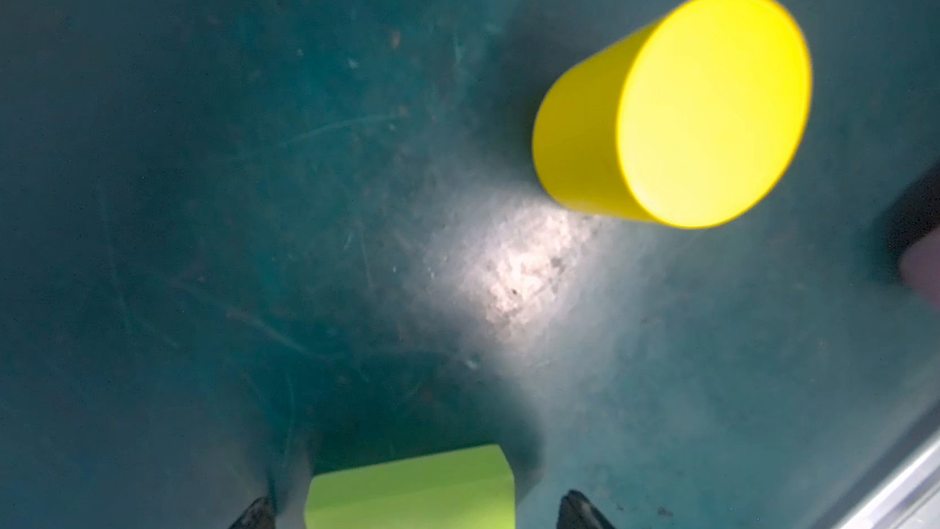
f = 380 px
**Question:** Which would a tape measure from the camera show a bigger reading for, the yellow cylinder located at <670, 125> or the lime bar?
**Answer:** the lime bar

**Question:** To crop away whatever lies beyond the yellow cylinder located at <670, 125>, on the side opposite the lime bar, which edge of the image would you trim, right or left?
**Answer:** right

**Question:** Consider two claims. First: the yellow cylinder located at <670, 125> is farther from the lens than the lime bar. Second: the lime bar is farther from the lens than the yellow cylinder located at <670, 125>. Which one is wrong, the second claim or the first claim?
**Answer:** the first claim

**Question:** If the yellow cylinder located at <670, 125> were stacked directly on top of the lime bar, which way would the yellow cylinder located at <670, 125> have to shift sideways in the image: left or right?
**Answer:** left

